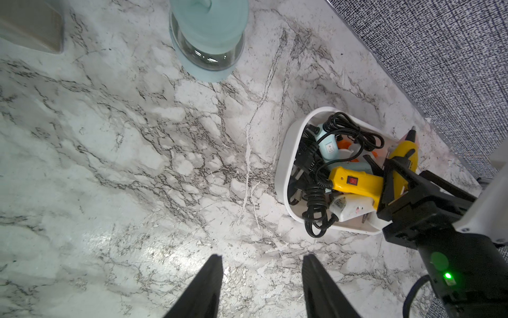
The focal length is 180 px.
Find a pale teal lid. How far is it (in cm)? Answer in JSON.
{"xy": [212, 21], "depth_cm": 15.0}
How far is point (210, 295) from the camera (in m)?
0.076
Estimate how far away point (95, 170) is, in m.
0.223
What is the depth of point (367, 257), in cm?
41.4
